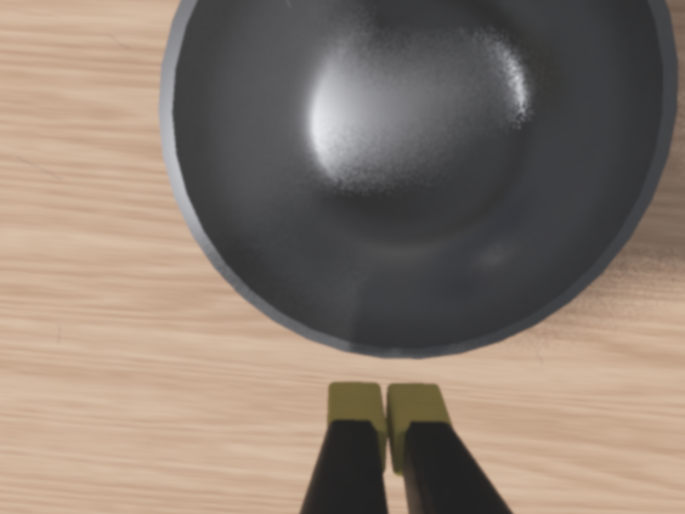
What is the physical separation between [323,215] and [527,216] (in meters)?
0.053

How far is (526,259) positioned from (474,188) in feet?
0.074

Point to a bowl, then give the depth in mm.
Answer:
(417, 135), 134 mm

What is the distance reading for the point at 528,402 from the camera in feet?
0.539

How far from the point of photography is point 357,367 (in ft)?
0.529

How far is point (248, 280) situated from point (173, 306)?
42 millimetres

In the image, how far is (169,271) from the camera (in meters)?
0.152

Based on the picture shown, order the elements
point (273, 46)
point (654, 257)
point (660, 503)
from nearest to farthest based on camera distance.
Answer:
point (273, 46) → point (654, 257) → point (660, 503)

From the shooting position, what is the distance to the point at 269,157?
0.440ft

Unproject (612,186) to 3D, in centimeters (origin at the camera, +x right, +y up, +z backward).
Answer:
(6.2, 1.6, -12.1)

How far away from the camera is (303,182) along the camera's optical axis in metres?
0.138

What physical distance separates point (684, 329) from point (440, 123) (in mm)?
95

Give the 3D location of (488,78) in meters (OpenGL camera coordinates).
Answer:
(0.036, 0.044, -0.129)

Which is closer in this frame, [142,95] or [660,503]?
[142,95]

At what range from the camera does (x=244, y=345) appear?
0.160 m

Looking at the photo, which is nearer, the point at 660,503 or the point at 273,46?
the point at 273,46

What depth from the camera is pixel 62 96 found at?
0.447 feet

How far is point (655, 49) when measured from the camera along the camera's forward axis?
107mm
